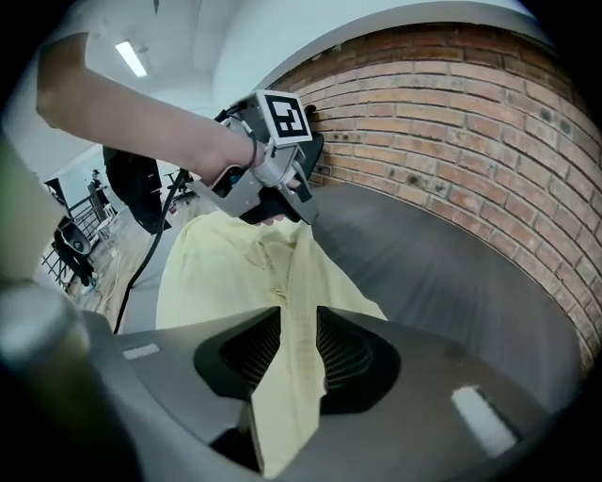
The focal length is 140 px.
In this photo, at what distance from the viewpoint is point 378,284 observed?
0.187 m

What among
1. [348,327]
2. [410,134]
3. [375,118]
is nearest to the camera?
[348,327]

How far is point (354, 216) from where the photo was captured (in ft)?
1.162

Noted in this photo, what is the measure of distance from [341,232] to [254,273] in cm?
19.5

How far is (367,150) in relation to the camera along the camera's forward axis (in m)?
0.508

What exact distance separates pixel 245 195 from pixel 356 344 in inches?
6.31

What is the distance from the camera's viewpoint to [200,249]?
0.813 feet

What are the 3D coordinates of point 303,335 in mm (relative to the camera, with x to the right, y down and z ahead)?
(5, 99, 130)

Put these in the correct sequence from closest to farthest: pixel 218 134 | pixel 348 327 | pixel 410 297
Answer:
pixel 348 327
pixel 218 134
pixel 410 297

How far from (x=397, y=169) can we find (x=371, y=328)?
23.07 inches

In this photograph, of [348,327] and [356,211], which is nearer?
[348,327]

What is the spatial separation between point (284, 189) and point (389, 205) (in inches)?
16.04

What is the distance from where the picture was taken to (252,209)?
19.0 cm

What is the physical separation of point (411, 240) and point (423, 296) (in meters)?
0.150

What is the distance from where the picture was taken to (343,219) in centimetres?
34.3

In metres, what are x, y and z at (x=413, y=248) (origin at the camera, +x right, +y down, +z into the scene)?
(0.239, 0.019, 0.250)

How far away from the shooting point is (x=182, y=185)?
2.513 meters

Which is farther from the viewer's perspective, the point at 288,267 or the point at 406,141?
the point at 406,141

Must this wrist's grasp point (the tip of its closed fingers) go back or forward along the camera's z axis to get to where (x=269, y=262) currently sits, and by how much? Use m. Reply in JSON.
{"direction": "forward", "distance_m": 0.107}

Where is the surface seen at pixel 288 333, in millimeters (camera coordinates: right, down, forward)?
(-11, 99, 132)

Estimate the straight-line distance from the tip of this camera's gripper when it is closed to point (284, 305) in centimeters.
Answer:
6.1

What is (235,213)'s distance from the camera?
0.145 metres

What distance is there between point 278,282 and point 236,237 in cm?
14.8

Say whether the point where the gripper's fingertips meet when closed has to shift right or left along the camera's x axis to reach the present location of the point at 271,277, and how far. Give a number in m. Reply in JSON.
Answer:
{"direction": "left", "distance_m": 0.032}

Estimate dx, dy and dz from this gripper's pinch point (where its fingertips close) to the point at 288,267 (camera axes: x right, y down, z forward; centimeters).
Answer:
(-0.9, -1.1, 9.8)

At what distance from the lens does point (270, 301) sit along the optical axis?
163 mm

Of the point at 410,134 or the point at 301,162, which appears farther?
the point at 410,134
